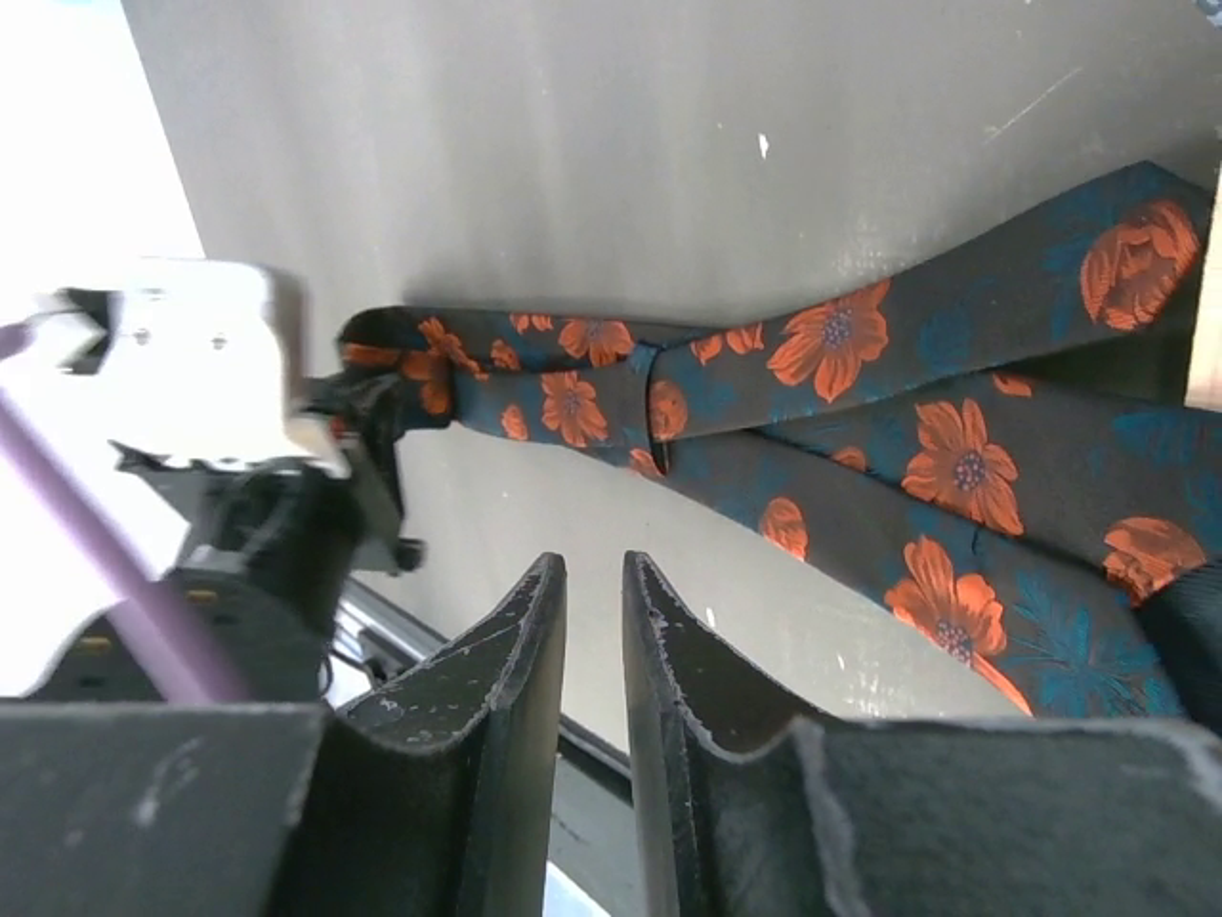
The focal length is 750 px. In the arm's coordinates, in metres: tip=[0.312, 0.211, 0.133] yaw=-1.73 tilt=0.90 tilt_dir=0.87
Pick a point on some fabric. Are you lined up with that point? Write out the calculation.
Fabric: pixel (948, 434)
Where the gripper would land if lowered vertically: (860, 427)
Offset right in the picture: about 0.029 m
Offset up in the picture: about 0.011 m
Picture right, in the arm's axes = (cos(yaw), sin(yaw)) = (cos(-1.73), sin(-1.73)) = (-0.159, -0.987)
Picture up, in the arm's axes = (-sin(yaw), cos(yaw)) = (0.987, -0.159)
Move = offset right * picture right + offset up * picture up = 0.029 * (-0.159, -0.987) + 0.011 * (0.987, -0.159) = (0.006, -0.030) m
Goal = tip + move = (0.312, 0.211) + (0.006, -0.030) = (0.318, 0.181) m
Length of the move = sqrt(0.006^2 + (-0.030)^2) = 0.031 m
Lined up (within 0.02 m)? 0.031 >= 0.02, so no
